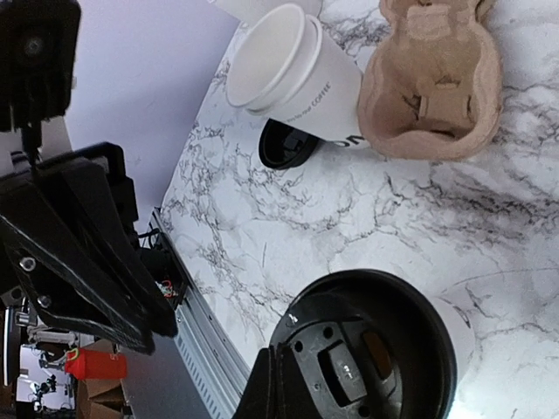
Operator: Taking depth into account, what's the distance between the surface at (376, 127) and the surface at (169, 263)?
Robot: 0.460 meters.
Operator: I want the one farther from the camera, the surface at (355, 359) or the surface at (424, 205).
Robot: The surface at (424, 205).
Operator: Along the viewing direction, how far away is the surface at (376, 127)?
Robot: 0.202 meters.
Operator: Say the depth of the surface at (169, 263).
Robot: 0.539 meters.
